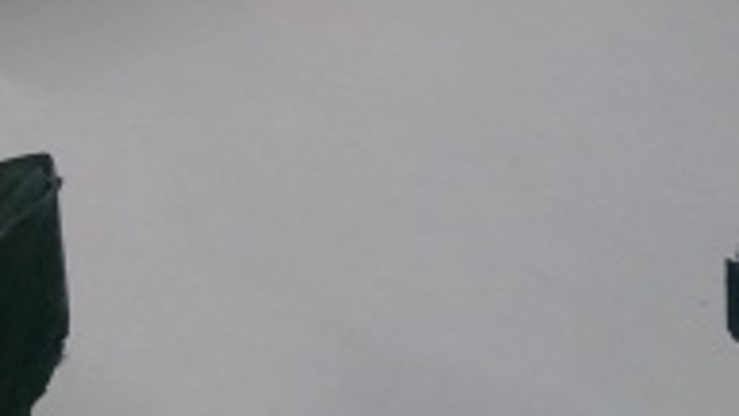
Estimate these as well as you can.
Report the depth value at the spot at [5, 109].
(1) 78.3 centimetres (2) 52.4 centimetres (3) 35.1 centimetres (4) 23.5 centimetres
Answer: (4)
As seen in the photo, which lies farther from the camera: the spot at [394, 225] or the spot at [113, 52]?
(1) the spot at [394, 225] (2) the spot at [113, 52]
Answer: (2)
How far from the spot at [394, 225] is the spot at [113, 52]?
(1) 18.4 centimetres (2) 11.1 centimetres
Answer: (2)
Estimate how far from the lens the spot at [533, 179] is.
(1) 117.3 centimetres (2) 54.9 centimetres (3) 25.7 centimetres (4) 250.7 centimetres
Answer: (3)
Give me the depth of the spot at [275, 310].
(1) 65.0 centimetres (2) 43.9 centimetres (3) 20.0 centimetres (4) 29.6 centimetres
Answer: (3)
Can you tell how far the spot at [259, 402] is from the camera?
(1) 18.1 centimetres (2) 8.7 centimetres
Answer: (1)
